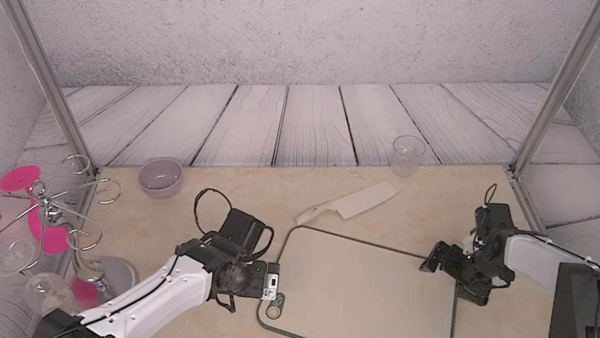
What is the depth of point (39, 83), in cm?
103.4
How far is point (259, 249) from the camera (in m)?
1.069
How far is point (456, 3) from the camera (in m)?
0.933
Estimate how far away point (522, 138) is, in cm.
119.7
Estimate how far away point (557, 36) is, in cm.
99.3
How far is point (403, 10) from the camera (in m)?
0.949
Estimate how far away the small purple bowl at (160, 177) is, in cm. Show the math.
Physical size ≈ 11.4 cm
Endpoints: (138, 177), (183, 177)
Size in the image = 183 - 138 = 45 px
Focal length ≈ 450 px
Distance from the camera = focal length · physical size / size in the image = 450 · 11.4 / 45 = 114.0 cm
